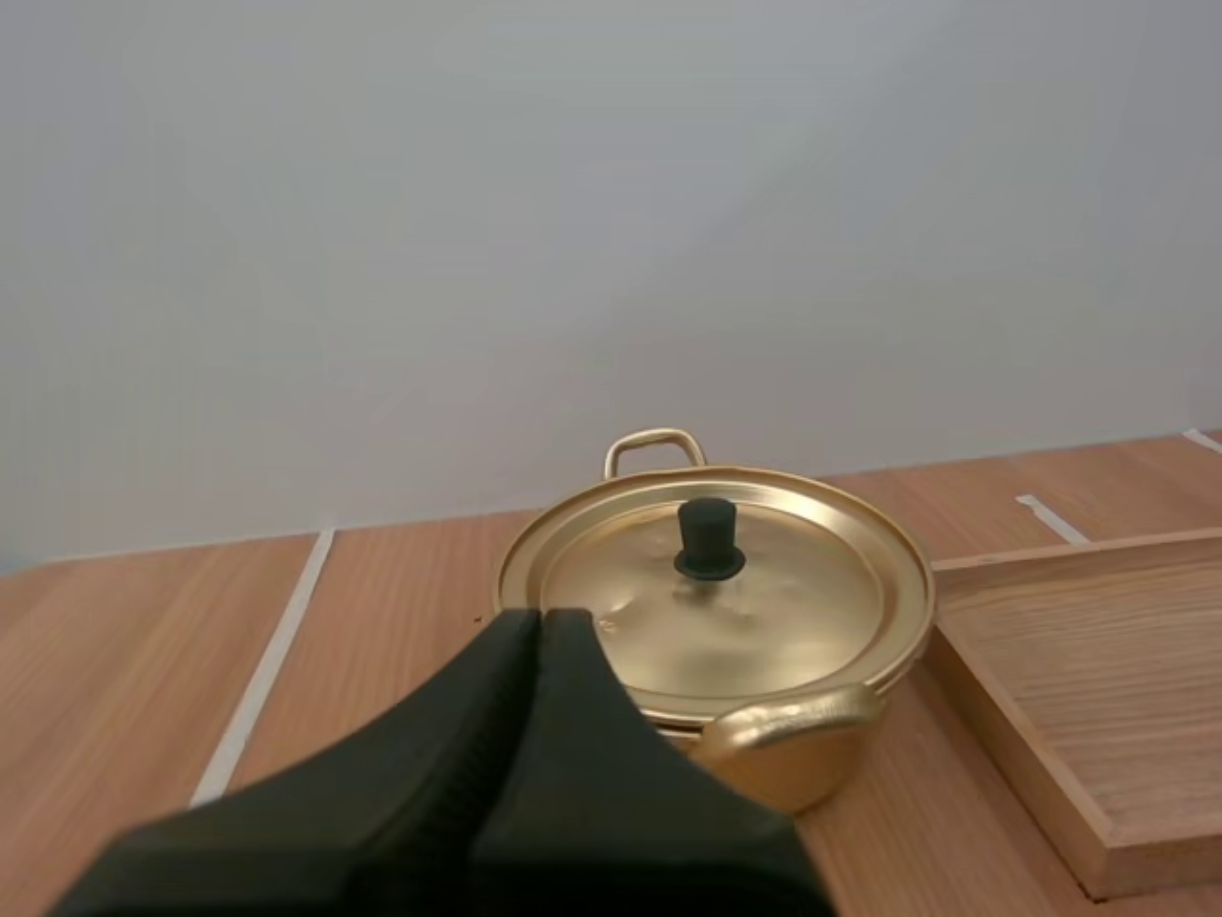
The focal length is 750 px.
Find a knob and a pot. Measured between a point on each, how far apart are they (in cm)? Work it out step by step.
Knob: at (707, 541), depth ≈ 28.0 cm
Pot: at (764, 734), depth ≈ 19.7 cm
Offset across the image ≈ 4.2 cm
Depth offset = 28.0 − 19.7 = 8.3 cm
Total distance = √(offset across the image² + depth offset²) = √(4.2² + 8.3²) = 9.3 cm
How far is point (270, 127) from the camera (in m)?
0.384
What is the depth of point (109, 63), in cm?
36.4
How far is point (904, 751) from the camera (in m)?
0.295
